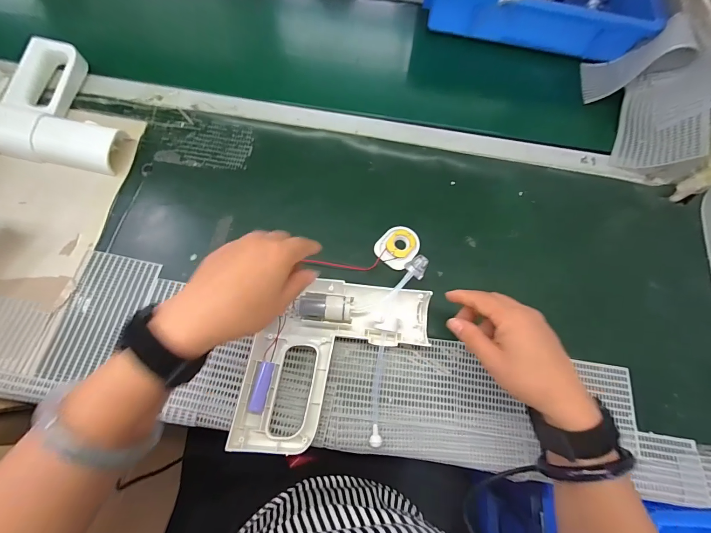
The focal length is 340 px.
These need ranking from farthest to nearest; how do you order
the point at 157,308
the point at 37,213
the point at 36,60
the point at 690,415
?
the point at 36,60
the point at 37,213
the point at 690,415
the point at 157,308

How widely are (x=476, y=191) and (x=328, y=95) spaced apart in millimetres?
1952

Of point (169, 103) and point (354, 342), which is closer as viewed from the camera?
point (354, 342)

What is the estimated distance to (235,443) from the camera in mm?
341

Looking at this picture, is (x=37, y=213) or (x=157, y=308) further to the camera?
(x=37, y=213)

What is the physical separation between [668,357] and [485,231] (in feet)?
0.859

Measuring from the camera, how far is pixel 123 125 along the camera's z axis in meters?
0.470

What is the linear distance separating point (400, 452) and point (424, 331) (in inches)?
5.14

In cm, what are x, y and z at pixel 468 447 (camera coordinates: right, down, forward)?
(12.3, 19.7, 37.1)

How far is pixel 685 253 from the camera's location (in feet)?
1.550

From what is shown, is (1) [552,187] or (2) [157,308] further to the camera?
(1) [552,187]

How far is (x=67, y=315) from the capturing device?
0.398m

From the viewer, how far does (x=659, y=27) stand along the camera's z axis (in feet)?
1.752

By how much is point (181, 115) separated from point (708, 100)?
720 millimetres

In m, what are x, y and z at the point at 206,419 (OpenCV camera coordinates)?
(-0.163, 0.166, 0.371)

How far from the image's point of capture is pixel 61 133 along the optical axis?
45.8 cm

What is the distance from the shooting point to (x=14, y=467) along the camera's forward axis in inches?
7.82

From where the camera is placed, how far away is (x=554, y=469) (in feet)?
0.901

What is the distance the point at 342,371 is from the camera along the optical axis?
1.283ft

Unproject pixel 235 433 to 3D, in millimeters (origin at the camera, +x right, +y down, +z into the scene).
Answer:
(-120, 168, 342)

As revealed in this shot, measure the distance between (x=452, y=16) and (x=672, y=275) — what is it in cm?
51.4

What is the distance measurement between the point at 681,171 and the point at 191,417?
0.706 metres

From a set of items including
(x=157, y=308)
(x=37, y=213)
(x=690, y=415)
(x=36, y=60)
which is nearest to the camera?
(x=157, y=308)
